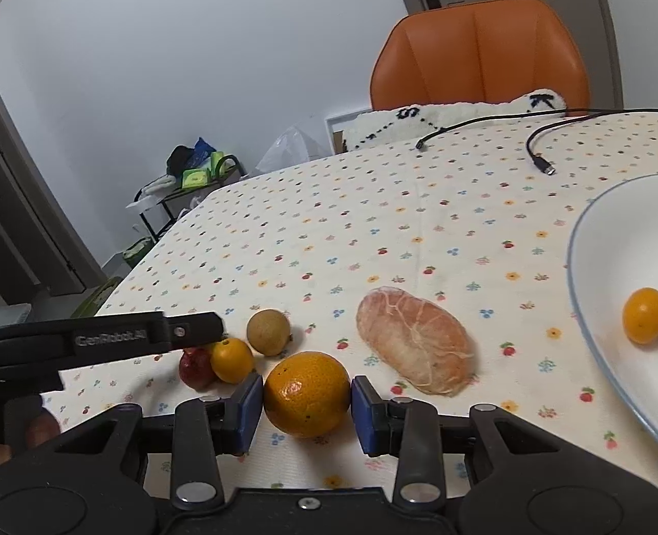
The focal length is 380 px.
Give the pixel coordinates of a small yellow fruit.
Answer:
[645, 315]

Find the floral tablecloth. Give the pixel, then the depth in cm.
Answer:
(401, 219), 29.4 cm

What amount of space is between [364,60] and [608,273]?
5.111 ft

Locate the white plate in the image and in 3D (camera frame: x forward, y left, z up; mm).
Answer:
[606,240], at (158, -141, 16)

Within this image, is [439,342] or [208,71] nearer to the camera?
[439,342]

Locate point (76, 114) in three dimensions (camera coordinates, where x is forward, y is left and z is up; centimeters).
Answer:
(184.4, 153.1, 97.4)

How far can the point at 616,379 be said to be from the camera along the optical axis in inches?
3.68

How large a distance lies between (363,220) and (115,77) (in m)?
2.06

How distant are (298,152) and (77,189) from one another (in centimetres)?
174.7

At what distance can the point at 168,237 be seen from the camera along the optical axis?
0.45 meters

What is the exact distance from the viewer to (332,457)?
0.495ft

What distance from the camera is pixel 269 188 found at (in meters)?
0.46

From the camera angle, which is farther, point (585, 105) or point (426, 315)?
point (585, 105)

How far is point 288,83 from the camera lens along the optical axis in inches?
62.03

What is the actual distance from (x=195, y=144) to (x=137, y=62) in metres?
0.59

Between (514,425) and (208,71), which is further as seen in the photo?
(208,71)

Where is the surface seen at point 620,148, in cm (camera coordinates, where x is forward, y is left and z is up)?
(27.7, -28.2, 11.9)

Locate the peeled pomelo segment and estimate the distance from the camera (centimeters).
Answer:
(416, 348), 17.0 centimeters

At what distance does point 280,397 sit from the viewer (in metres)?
0.13

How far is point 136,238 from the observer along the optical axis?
2.36 meters

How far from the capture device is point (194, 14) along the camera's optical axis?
141.7 centimetres
